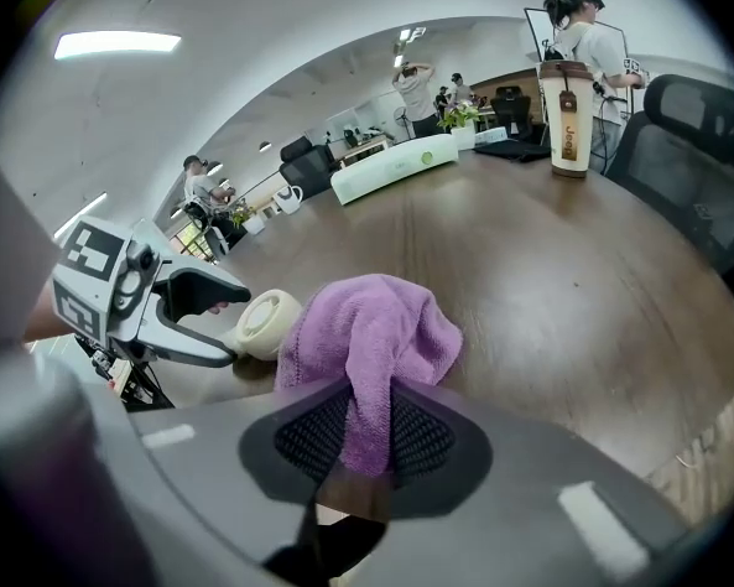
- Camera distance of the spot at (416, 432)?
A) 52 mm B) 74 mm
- B)
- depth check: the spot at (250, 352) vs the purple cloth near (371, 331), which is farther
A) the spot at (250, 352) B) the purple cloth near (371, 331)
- A)
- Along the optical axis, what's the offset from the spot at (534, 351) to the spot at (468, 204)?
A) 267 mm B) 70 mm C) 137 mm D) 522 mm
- C)
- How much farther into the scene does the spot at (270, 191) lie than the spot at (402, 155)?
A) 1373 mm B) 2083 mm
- B)
